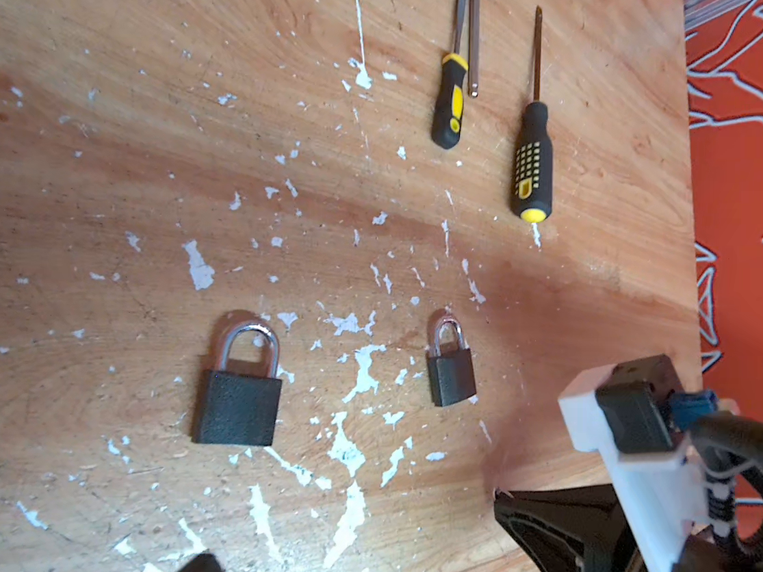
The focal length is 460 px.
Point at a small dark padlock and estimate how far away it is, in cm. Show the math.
Location: (239, 398)
Edge pixels: (202, 378), (280, 387)
Span in pixels = √((280 - 202)² + (387 - 378)²) = 79 px
Actual span ≈ 3.2 cm
Depth = focal length · actual span / span in pixels = 460 · 3.2 / 79 = 18.6 cm
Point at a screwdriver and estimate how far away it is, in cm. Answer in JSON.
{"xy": [532, 170], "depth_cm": 34.2}
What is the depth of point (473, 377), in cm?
30.0
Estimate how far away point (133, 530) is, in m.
0.177
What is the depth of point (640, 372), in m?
0.198
